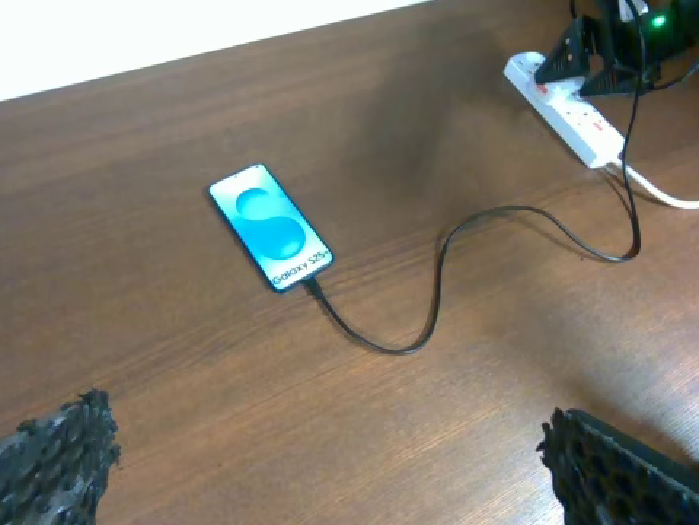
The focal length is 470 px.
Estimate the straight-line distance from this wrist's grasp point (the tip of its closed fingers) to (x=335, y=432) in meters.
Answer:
0.363

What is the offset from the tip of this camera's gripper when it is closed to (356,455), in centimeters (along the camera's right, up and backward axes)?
(0.9, -14.1, -33.3)

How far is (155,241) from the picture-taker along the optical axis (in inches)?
19.95

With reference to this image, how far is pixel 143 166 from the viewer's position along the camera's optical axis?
55.1 centimetres

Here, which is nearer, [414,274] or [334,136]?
[414,274]

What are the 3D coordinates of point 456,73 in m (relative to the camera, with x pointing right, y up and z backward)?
(0.158, 0.280, -0.704)

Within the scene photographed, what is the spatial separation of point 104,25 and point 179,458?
50.4cm

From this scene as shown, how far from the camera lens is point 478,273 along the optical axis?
54.0 cm

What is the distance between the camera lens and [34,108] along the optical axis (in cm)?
57.1

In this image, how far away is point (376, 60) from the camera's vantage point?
695 mm

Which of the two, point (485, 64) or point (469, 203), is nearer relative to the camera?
point (469, 203)

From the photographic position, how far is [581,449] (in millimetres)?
87

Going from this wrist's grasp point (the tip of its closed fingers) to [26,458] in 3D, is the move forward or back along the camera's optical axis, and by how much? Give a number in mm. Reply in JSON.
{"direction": "back", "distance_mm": 23}

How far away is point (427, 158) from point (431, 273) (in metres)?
0.169

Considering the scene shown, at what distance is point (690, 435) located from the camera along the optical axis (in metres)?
0.479

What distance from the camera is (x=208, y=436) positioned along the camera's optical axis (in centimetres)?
42.0

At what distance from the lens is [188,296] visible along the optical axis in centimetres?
48.1

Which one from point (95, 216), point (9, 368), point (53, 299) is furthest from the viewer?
point (95, 216)

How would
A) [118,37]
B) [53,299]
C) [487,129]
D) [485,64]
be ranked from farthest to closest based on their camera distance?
1. [485,64]
2. [487,129]
3. [118,37]
4. [53,299]

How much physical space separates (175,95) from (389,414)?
47.7cm

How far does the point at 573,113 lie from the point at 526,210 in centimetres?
18.1

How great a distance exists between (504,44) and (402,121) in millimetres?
262

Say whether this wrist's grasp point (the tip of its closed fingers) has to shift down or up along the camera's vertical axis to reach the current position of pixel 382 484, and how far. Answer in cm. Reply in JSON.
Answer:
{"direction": "down", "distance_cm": 16.3}

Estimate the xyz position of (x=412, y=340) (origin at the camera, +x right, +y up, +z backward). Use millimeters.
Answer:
(65, -80, -489)

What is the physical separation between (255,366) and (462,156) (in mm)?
378

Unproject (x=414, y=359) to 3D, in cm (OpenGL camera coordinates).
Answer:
(6.5, -9.8, -48.0)

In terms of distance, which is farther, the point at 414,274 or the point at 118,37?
the point at 118,37
